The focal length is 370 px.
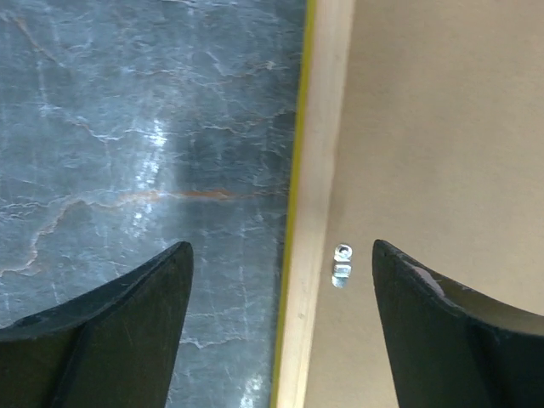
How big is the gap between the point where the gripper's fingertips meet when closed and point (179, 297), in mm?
43

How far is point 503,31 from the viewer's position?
0.166m

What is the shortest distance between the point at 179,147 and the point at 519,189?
0.586ft

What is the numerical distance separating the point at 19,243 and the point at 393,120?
0.188 m

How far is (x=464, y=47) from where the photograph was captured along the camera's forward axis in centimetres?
16.7

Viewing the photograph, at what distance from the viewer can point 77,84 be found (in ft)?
0.524

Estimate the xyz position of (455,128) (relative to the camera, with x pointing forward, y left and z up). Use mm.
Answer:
(179, -92, 38)

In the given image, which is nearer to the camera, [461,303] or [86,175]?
[461,303]

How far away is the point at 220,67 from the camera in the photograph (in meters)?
0.163

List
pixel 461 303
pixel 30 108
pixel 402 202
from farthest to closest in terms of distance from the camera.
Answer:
pixel 402 202 → pixel 30 108 → pixel 461 303

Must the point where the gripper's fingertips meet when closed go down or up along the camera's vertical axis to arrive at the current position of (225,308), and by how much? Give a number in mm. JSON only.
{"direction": "down", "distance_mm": 37}

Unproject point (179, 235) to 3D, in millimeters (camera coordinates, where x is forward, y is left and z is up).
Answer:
(184, 45, -16)

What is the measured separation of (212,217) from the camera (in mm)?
182

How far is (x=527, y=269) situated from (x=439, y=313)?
0.164 metres

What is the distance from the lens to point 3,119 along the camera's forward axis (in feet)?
0.529

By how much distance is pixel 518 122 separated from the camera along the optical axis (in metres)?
0.182

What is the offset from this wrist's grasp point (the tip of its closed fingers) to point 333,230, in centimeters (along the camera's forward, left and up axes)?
(3.8, -2.8, 0.5)

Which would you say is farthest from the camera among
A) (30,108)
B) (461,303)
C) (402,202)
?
(402,202)

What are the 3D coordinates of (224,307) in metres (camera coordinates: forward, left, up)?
(0.197, 0.025, -0.055)

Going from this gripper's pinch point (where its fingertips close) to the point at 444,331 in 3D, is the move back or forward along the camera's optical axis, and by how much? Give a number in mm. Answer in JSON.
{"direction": "back", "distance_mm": 69}

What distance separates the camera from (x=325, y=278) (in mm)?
195

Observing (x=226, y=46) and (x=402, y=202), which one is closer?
(x=226, y=46)

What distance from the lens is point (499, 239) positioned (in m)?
0.198

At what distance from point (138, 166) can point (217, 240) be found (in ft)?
0.168

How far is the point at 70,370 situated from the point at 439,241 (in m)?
0.180

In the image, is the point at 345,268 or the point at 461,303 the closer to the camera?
the point at 461,303

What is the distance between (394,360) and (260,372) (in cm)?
11.5
